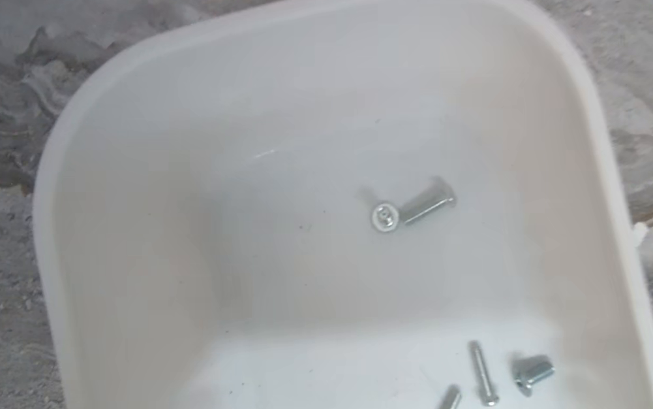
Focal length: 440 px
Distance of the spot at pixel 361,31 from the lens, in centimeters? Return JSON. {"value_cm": 14.2}
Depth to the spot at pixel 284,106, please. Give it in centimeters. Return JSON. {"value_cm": 17.7}
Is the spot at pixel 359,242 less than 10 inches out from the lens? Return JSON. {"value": true}
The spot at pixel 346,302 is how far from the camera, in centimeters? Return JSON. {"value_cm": 18.1}
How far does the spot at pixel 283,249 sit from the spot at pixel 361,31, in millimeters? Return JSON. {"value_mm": 87}
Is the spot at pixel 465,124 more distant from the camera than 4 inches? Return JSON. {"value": true}
